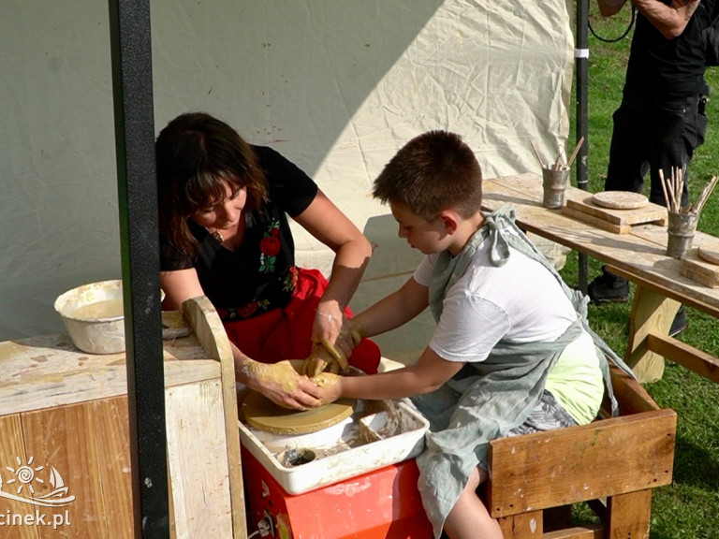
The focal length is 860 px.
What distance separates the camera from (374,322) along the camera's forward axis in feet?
8.37

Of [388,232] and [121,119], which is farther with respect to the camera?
[388,232]

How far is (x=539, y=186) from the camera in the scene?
351cm

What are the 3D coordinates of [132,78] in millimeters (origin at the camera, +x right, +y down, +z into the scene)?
(-317, -268, 1225)

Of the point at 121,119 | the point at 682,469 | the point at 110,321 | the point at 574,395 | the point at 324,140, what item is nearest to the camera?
the point at 121,119

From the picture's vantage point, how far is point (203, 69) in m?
3.26

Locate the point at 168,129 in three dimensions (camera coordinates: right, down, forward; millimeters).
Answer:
(-538, -394, 2462)

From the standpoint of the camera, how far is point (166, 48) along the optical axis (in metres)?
3.20

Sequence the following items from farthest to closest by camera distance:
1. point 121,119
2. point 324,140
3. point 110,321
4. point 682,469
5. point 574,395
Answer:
point 324,140, point 682,469, point 574,395, point 110,321, point 121,119

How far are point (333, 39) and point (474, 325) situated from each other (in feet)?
5.78

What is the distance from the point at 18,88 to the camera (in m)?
2.96

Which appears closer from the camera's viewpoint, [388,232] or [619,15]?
[388,232]

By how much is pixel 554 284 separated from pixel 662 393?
1.50 meters

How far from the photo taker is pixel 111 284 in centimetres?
218

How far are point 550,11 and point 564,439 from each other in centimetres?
231

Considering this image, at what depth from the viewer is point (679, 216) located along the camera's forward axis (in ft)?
8.35

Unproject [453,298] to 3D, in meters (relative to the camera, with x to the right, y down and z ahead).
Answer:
(0.23, 0.07, 2.11)

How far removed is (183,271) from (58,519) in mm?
845

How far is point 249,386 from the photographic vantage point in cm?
220

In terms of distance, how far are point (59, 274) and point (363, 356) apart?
4.05 ft

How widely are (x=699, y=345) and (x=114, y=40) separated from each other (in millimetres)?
3340

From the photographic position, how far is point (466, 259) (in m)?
2.21

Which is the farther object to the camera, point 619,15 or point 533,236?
point 619,15
